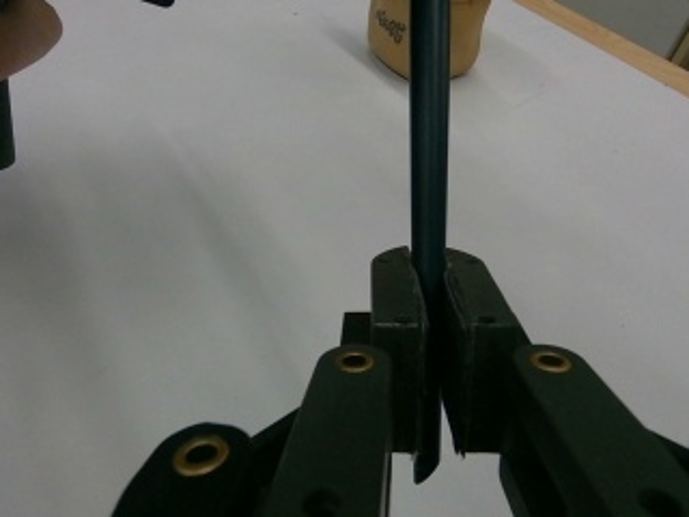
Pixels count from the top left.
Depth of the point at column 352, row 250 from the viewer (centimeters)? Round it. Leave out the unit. 23
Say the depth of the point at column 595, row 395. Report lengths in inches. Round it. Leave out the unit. 2
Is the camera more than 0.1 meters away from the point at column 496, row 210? yes
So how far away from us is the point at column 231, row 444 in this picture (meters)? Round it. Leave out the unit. 0.06
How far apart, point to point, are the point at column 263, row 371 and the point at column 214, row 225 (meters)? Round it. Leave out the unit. 0.08
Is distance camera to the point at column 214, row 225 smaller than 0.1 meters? no
